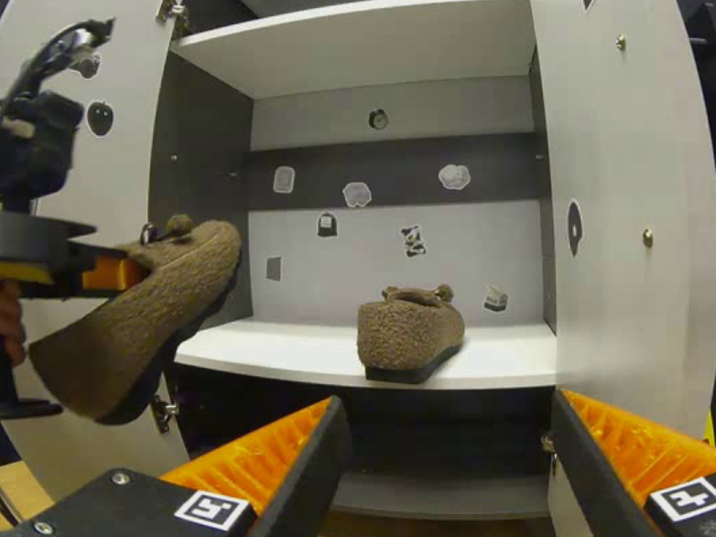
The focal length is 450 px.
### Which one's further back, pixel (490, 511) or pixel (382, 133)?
Pixel (382, 133).

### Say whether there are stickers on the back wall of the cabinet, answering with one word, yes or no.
Yes

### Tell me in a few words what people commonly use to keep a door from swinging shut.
A doorstop

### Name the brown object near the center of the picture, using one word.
Shoe

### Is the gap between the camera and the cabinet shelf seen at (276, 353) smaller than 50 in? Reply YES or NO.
YES.

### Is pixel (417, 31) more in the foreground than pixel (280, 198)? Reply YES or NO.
YES.

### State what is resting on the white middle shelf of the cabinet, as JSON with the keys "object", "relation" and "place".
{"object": "brown shoe", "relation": "on", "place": "white middle shelf"}

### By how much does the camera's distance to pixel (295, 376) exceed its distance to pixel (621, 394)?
11.1 in.

